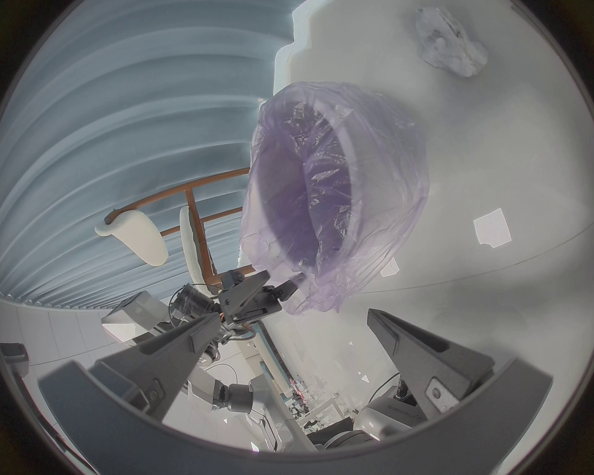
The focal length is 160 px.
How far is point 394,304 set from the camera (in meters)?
0.37

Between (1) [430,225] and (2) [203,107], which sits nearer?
(1) [430,225]

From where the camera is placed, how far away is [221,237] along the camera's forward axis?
1493 millimetres

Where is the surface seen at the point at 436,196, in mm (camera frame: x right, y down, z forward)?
(255, -75, 224)

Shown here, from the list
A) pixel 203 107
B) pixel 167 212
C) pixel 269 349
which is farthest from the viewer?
pixel 269 349

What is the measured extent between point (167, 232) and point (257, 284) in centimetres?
83.4

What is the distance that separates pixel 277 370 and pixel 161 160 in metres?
4.22

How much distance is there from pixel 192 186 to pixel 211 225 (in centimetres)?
70.6

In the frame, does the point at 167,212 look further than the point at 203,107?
Yes

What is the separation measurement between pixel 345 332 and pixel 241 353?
12.955 ft

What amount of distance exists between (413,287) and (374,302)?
0.504 feet

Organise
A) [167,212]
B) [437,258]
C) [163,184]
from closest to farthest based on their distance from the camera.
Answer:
1. [437,258]
2. [163,184]
3. [167,212]

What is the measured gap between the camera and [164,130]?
1.322 ft

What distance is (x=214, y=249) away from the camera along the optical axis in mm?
1693

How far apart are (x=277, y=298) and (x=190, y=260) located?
330mm

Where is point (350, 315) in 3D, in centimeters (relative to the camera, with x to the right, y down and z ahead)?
(21.5, 30.0, 56.3)

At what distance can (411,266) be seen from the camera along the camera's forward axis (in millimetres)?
305

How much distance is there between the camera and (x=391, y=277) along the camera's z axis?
0.36 m

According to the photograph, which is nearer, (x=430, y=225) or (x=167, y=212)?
(x=430, y=225)

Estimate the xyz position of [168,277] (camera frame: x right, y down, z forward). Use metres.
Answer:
(-1.866, 0.580, 1.944)

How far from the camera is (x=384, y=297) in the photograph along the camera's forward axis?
395mm

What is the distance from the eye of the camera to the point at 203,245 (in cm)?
61.4

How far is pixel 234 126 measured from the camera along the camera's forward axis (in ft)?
1.77
